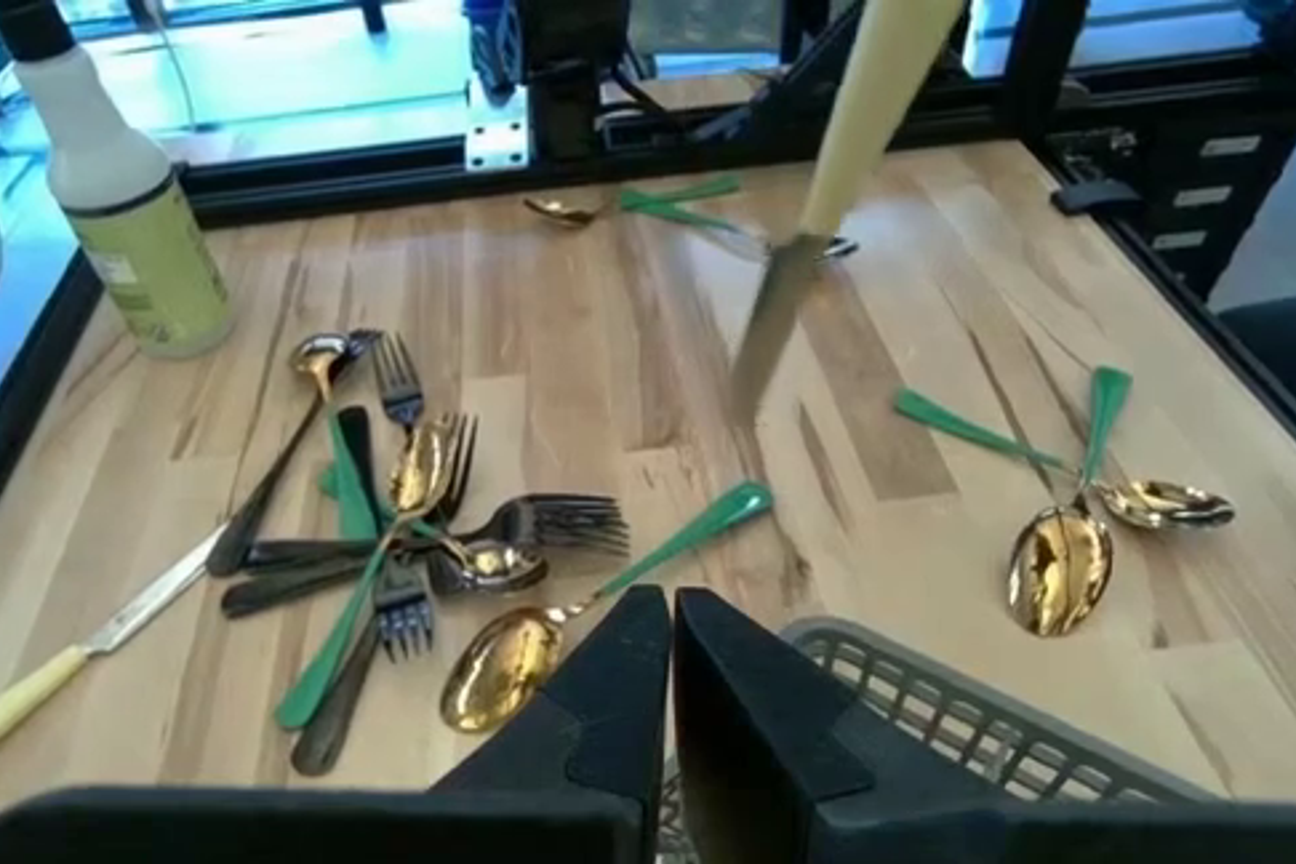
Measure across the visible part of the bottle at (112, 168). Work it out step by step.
Actual size ~ 6.7 cm
Edge pixels: (58, 198), (156, 145)
Size in pixels = sqrt((156 - 58)**2 + (198 - 145)**2) = 111 px
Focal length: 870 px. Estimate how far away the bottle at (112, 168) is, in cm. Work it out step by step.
Distance = focal length * actual size / size in pixels = 870 * 6.7 / 111 = 52.5 cm
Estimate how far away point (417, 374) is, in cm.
58.8
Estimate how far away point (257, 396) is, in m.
0.582
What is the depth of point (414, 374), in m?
0.579
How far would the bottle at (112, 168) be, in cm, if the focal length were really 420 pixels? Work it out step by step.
Distance = focal length * actual size / size in pixels = 420 * 6.7 / 111 = 25.4 cm
